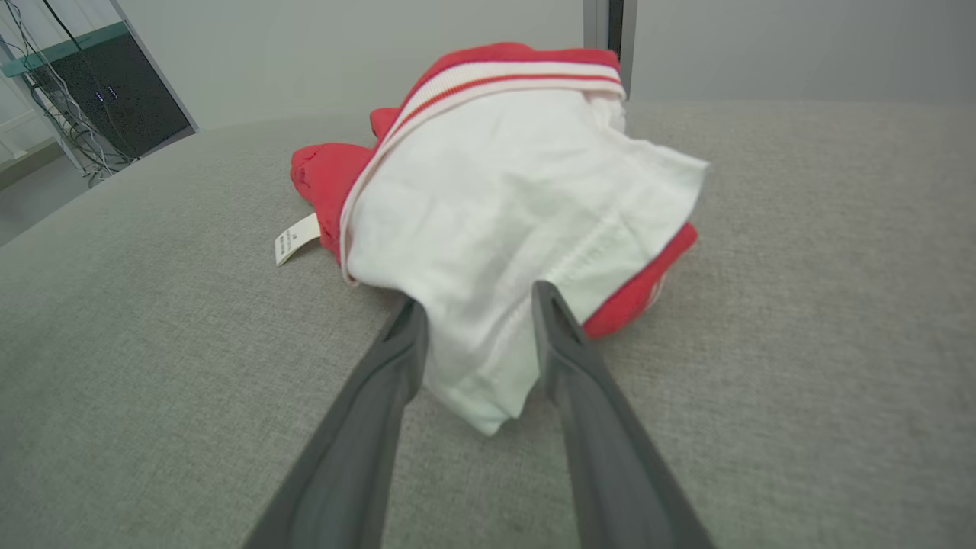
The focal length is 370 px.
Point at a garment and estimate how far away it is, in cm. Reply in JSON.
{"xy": [503, 195], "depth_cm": 10.8}
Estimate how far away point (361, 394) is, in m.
0.07
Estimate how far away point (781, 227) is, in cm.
16.4
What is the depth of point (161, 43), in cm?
79.7
